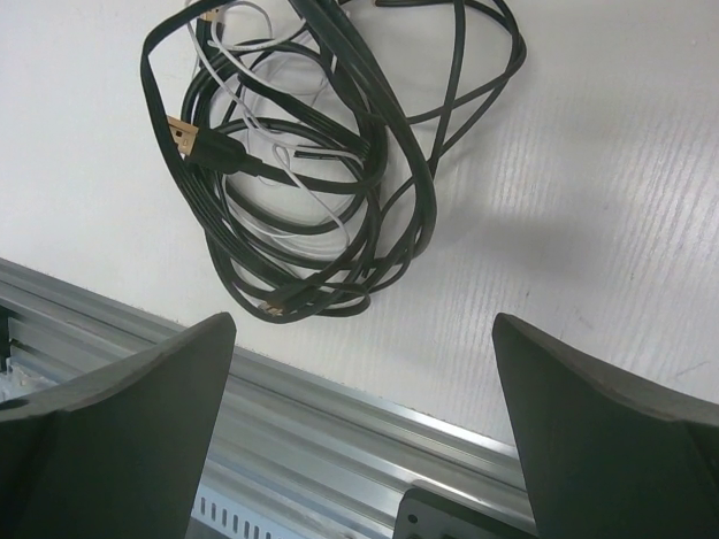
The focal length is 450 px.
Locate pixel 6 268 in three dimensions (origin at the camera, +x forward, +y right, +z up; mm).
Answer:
(421, -331, 1)

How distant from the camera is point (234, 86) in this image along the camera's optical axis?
0.921 ft

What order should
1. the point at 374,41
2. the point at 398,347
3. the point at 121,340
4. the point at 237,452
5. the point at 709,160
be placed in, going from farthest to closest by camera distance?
the point at 121,340 > the point at 237,452 > the point at 398,347 > the point at 374,41 > the point at 709,160

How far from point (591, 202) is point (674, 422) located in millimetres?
169

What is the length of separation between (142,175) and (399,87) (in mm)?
201

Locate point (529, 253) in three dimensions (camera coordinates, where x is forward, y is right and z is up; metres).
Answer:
(0.226, 0.087, 0.009)

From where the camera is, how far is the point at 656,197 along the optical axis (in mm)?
200

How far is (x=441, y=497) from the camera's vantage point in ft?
0.885

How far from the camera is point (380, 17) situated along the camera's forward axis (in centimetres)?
23.7

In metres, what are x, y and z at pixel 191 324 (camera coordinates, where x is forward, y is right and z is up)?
(0.333, -0.124, -0.040)

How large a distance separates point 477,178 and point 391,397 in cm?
13.9

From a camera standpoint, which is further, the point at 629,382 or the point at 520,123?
the point at 520,123

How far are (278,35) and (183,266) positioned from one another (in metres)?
0.169

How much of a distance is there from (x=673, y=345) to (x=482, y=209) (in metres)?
0.112

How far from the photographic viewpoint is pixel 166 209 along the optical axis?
322mm

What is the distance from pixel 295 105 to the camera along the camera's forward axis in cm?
23.7

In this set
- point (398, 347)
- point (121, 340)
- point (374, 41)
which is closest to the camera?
point (374, 41)

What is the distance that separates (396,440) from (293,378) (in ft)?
0.259

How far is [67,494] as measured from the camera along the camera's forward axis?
0.070m

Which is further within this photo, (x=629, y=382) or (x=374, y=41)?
(x=374, y=41)

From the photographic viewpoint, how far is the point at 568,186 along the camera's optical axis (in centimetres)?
21.3

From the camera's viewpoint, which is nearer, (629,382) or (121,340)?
(629,382)

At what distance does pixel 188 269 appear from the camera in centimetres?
32.3
